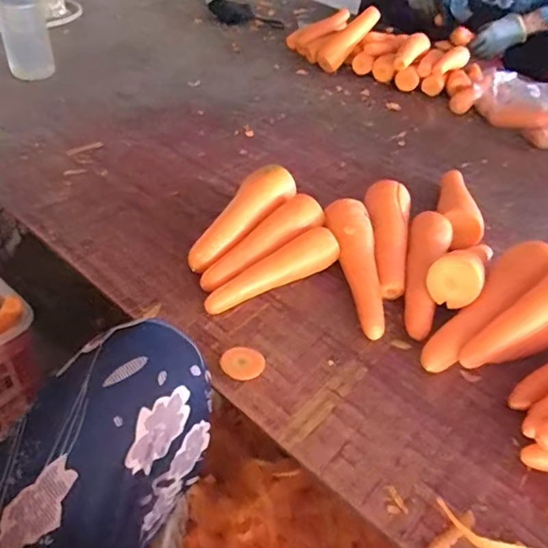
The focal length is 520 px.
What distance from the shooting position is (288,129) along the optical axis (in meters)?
0.915

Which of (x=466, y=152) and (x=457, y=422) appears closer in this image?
(x=457, y=422)

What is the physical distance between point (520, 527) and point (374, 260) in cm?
31.5

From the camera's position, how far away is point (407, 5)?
4.469ft

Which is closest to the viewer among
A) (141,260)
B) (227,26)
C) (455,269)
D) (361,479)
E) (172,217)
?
(361,479)

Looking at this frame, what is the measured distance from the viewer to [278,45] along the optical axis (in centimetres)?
121.9

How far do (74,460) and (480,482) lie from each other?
1.129 feet

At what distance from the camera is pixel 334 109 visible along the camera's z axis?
100.3 cm

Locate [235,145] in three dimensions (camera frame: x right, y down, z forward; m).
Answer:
(-0.063, -0.212, 0.864)

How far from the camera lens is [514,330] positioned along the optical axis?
1.769 feet

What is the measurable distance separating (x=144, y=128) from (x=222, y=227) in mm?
326

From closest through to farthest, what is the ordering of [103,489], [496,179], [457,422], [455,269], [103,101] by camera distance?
[103,489], [457,422], [455,269], [496,179], [103,101]

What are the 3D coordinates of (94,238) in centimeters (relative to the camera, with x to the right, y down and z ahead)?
(-22.5, -4.4, 65.7)

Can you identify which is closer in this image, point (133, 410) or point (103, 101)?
point (133, 410)

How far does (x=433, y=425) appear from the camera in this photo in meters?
0.505

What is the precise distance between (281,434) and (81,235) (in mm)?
362

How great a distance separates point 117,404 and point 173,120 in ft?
2.034

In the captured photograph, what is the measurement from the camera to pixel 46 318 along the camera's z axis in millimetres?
1035

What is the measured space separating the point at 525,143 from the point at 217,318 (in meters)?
0.717

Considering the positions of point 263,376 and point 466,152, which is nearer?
point 263,376

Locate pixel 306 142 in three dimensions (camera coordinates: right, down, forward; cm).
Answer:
(5.5, -22.1, 88.1)

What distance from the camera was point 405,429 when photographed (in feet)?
1.634

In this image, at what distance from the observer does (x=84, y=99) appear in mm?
978
